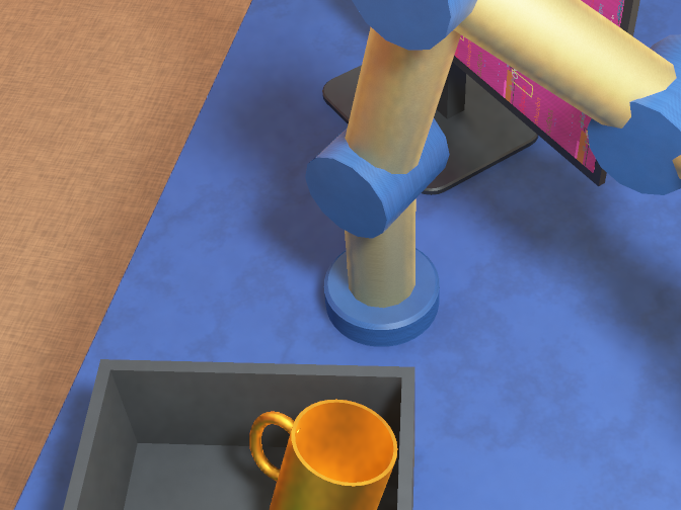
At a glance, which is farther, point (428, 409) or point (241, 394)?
point (428, 409)

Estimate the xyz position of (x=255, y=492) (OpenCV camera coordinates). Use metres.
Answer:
(-0.074, 0.207, 0.957)

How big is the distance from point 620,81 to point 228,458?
47.3 centimetres

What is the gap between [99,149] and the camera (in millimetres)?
2461

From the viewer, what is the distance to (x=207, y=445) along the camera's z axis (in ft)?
3.25

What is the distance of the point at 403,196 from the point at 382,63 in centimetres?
14.7

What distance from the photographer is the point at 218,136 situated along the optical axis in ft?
4.11

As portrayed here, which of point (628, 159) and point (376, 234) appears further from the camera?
point (376, 234)

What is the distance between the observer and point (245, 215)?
46.17 inches

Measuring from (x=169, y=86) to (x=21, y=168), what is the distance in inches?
15.56

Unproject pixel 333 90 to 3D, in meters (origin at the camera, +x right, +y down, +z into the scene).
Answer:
(-0.008, -0.192, 1.279)

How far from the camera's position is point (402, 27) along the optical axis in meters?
0.74

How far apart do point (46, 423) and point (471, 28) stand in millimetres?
1476

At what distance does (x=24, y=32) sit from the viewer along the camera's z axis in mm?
2743

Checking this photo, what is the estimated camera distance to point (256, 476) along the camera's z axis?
967 mm

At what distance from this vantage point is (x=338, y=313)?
1041 millimetres

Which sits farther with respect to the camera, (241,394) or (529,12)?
(241,394)
